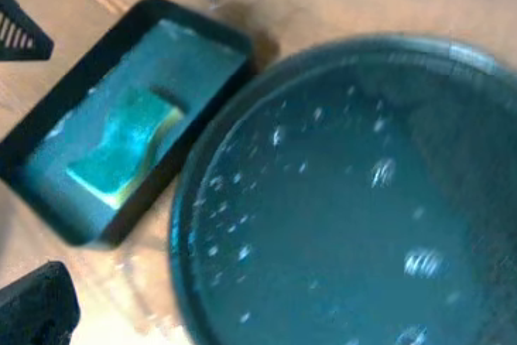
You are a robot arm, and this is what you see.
Input: what length is the rectangular dish
In millimetres, please.
Output: Best guess, 278 millimetres.
Input: The rectangular dish vs the green sponge, which is nearer the lens?
Output: The green sponge is nearer.
Input: How long would a straight line from the green sponge at (129,140) to the rectangular dish at (185,55) be (millimetres)?
Output: Approximately 130 millimetres.
